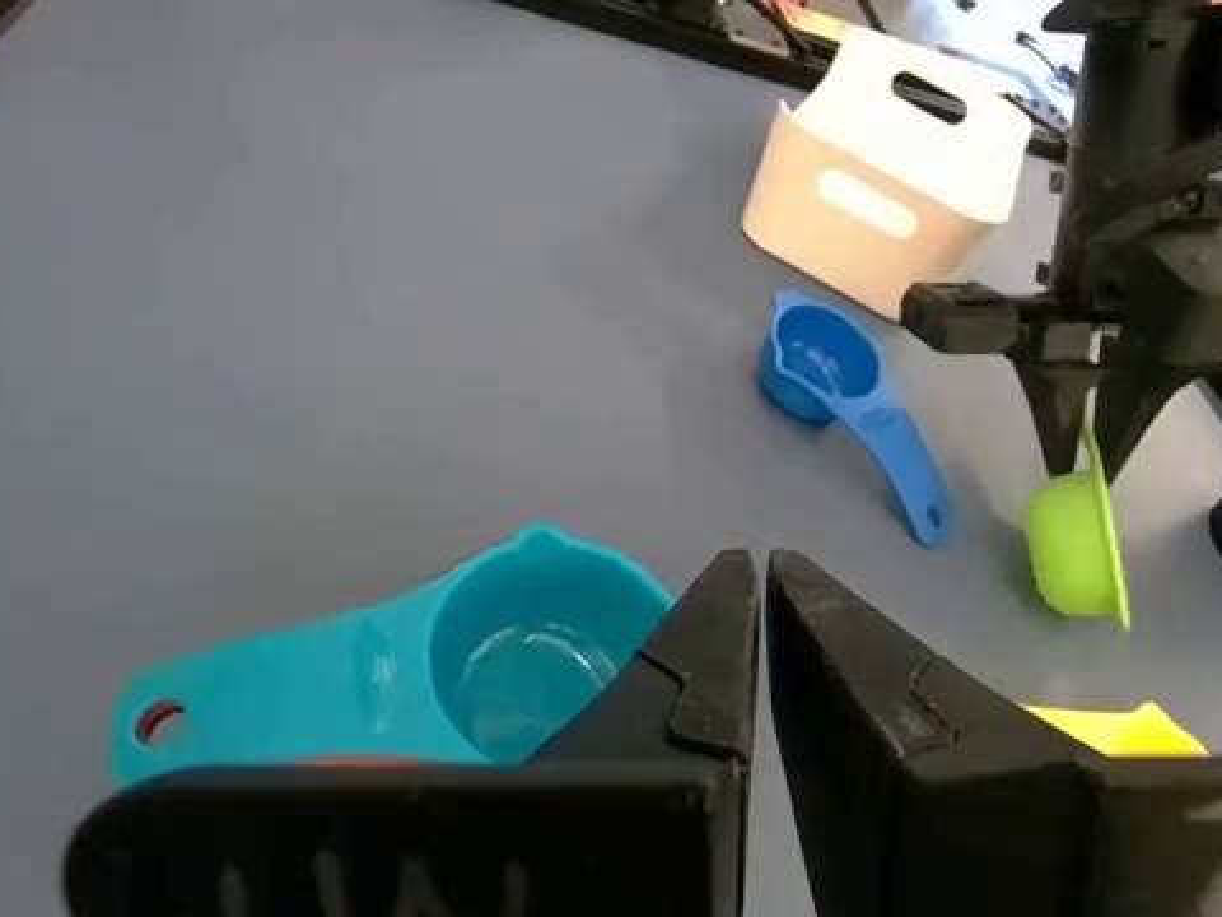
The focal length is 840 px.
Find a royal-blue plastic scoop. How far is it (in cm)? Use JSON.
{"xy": [843, 383], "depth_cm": 41.1}
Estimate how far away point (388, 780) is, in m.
0.035
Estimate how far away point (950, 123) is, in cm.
54.9
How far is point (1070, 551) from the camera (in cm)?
35.6
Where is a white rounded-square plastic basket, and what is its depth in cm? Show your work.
Position in the image: (879, 166)
Endpoints: (778, 110), (994, 229)
Apparent size = √((994 − 778)² + (229 − 110)²) = 247 px
Physical size ≈ 12.8 cm
Depth = focal length × physical size ÷ apparent size = 840 × 12.8 ÷ 247 = 43.5 cm
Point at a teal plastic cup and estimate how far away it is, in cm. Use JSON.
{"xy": [487, 648], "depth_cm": 24.1}
